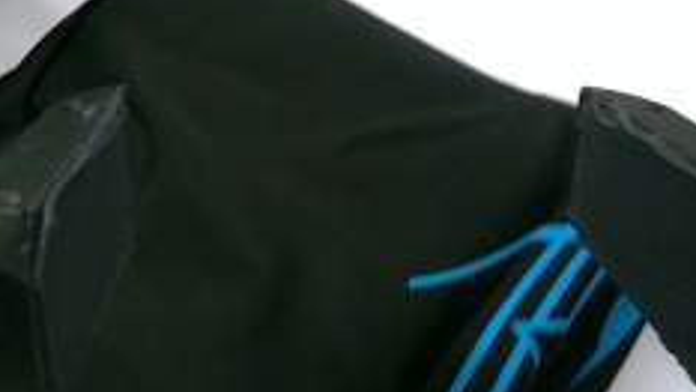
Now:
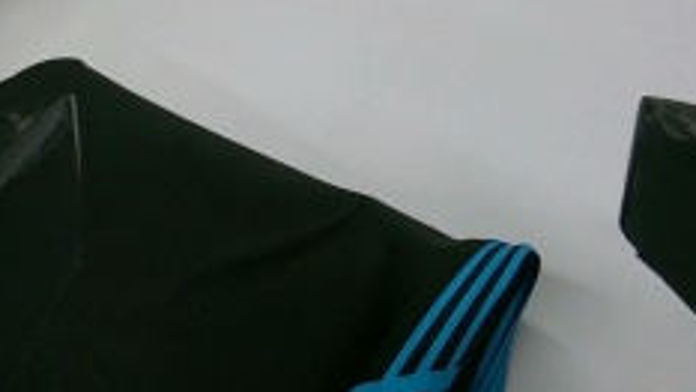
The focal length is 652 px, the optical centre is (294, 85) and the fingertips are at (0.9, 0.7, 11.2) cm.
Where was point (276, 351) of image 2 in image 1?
[438, 205]
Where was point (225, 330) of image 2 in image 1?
[388, 183]
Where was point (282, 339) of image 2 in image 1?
[444, 196]
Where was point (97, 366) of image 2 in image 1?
[267, 198]
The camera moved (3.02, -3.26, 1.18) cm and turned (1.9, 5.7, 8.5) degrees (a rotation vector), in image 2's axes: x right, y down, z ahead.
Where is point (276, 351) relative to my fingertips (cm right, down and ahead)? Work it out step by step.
Match in image 1: (438, 205)
Lens distortion: small
Without the rotation = (438, 205) rotated by (-1.9, -5.7, -8.5) degrees = (390, 207)
Disparity in y = 207 − 351 = -144 px
Pixels from centre = 207 − 85 = 122 px
Depth = (focal length × move down − pixels from centre × move ahead) / disparity = (652 × (-3.26) − 122 × 1.18) / (-144) = (-2125.52 − 143.96) / (-144) = -2269.48 / (-144) = 15.8 cm
Right of the camera = (x − centre x) × depth / focal length = (276 − 294) × 15.8 / 652 = -0.4 cm
Down from the camera = (y − centre y) × depth / focal length = (351 − 85) × 15.8 / 652 = 6.4 cm
From the fingertips = (right, down, depth) − fingertips = (-0.4, 6.4, 15.8) − (0.9, 0.7, 11.2) = (-1.3, 5.7, 4.6) cm
Between the fingers? no
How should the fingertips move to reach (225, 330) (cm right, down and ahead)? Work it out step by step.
Match in image 1: (388, 183)
Lens distortion: small
Without the rotation = (388, 183) rotated by (-1.9, -5.7, -8.5) degrees = (338, 194)
Disparity in y = 194 − 330 = -136 px
Pixels from centre = 194 − 85 = 109 px
Depth = (focal length × move down − pixels from centre × move ahead) / disparity = (652 × (-3.26) − 109 × 1.18) / (-136) = (-2125.52 − 128.62) / (-136) = -2254.14 / (-136) = 16.6 cm
Right of the camera = (x − centre x) × depth / focal length = (225 − 294) × 16.6 / 652 = -1.8 cm
Down from the camera = (y − centre y) × depth / focal length = (330 − 85) × 16.6 / 652 = 6.2 cm
From the fingertips = (right, down, depth) − fingertips = (-1.8, 6.2, 16.6) − (0.9, 0.7, 11.2) = (-2.7, 5.5, 5.4) cm
Between the fingers? no
